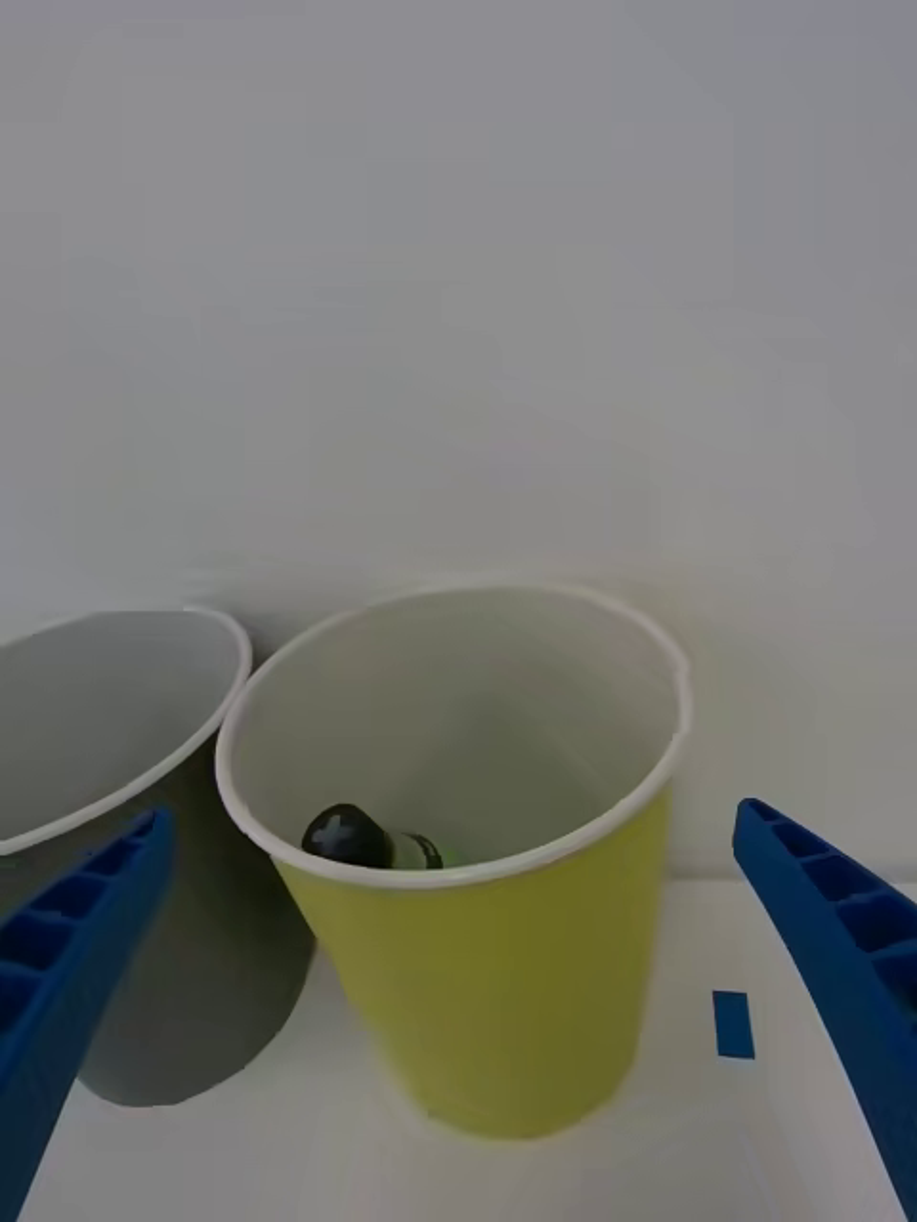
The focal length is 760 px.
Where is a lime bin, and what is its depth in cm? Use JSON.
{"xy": [516, 993], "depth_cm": 30.6}
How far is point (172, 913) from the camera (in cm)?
35.6
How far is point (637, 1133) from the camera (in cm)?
37.4
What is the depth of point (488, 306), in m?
0.344
